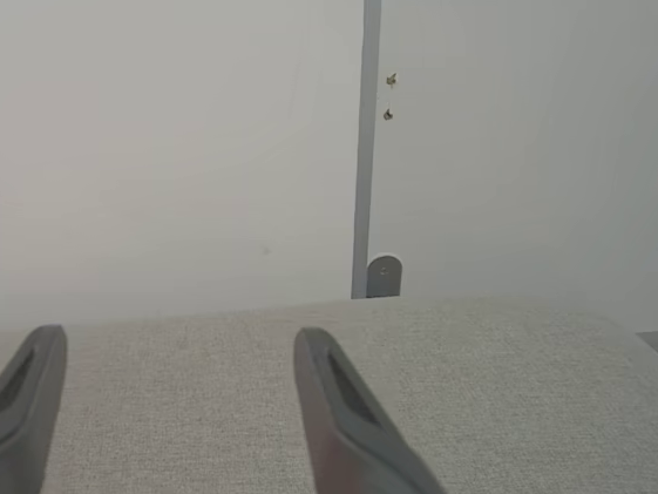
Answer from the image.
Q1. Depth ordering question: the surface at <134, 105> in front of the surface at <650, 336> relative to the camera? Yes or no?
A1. Yes

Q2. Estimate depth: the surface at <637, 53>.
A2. Somewhere near 70.4 centimetres.

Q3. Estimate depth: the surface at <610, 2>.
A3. Looks like 66.6 centimetres.

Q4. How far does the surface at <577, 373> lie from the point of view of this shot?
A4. 45.0 centimetres.

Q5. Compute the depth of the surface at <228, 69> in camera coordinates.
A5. 55.5 centimetres or so.

